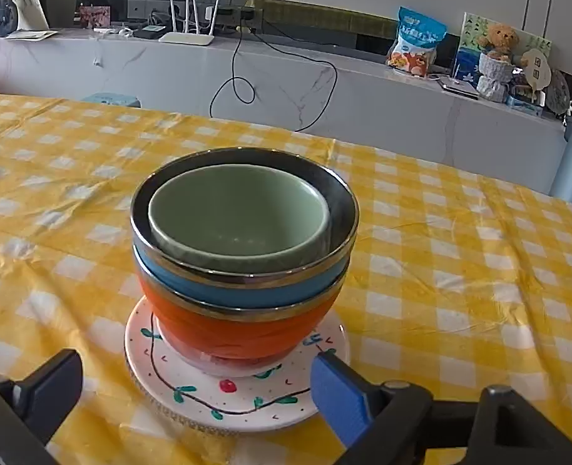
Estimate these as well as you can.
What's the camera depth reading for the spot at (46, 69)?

The depth is 169.4 cm.

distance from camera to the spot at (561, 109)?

That's 160.6 cm.

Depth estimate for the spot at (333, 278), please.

Looks like 23.7 cm.

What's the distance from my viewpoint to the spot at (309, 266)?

Approximately 21.8 cm.

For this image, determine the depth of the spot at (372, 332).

The camera is 35.1 cm from the spot at (372, 332).

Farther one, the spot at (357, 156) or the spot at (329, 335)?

The spot at (357, 156), by depth.

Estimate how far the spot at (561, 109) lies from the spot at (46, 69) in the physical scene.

211.2 cm

